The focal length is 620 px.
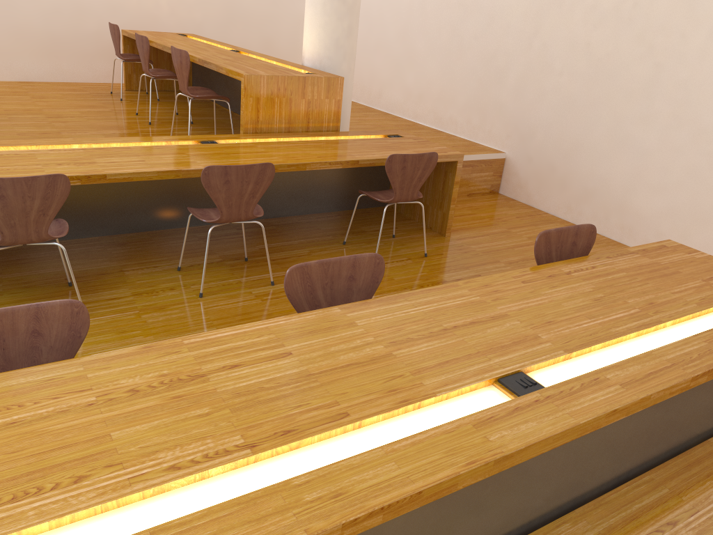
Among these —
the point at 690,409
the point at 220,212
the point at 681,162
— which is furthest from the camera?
the point at 681,162

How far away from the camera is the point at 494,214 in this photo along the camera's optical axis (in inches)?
198

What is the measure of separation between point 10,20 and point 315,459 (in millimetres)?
6639

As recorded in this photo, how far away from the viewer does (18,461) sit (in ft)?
3.93

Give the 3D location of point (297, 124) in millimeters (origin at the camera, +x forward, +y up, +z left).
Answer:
(4319, 1001, 412)

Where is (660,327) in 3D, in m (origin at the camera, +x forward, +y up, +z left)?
(2.05, -0.20, -1.01)

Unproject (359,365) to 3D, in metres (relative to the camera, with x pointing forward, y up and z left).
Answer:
(1.63, -0.26, -0.01)

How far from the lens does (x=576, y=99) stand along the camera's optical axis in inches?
191

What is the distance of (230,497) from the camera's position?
1.20 m

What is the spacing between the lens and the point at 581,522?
1621 millimetres

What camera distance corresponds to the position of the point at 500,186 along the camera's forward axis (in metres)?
5.66

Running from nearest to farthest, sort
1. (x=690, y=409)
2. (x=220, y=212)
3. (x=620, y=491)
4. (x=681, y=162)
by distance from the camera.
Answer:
(x=620, y=491), (x=690, y=409), (x=220, y=212), (x=681, y=162)

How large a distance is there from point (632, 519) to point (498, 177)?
4253 mm

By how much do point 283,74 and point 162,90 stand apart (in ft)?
10.4

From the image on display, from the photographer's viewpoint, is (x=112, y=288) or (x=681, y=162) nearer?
(x=112, y=288)

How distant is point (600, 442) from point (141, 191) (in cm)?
313

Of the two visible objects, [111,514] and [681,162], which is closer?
[111,514]

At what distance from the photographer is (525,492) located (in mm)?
1502

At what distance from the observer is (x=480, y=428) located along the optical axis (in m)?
1.44

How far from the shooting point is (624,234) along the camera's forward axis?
467cm

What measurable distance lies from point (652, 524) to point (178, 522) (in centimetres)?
125

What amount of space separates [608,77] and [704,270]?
253cm

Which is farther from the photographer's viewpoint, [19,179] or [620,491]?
[19,179]
